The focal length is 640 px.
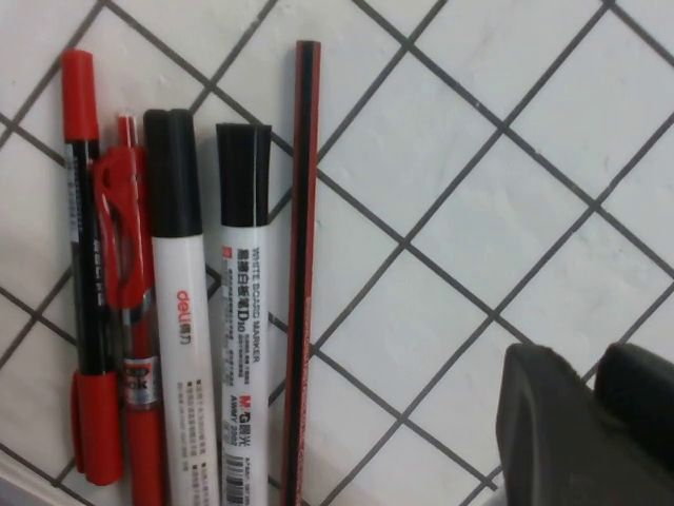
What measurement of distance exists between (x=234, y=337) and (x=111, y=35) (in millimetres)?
100

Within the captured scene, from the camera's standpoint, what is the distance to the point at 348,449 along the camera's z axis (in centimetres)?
22.4

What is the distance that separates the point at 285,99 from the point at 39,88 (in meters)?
0.076

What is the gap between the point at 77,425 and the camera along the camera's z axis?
215mm

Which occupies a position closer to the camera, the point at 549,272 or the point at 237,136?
the point at 237,136

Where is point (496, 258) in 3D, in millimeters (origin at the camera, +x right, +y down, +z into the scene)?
(55, -1, 210)

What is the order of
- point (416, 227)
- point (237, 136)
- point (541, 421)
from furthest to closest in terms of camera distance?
point (416, 227)
point (237, 136)
point (541, 421)

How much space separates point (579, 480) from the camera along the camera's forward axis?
73 mm

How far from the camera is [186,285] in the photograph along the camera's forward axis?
197 millimetres

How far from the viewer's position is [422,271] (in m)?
0.211

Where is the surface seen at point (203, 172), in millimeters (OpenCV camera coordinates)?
(-40, -28, 202)

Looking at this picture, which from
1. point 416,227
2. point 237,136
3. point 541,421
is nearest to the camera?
point 541,421

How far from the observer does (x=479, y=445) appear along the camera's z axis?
0.224m

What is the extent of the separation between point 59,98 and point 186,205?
0.172 feet

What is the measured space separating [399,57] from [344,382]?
108 mm

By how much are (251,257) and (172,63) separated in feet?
0.211

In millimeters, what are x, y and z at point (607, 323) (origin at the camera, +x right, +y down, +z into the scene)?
(92, 20, 215)

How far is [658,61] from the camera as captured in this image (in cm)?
19.7

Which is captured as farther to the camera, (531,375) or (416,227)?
(416,227)

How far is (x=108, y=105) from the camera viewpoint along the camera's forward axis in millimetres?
199

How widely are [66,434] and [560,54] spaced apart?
0.672 feet

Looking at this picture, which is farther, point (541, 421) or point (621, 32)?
point (621, 32)

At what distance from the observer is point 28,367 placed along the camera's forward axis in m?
0.217
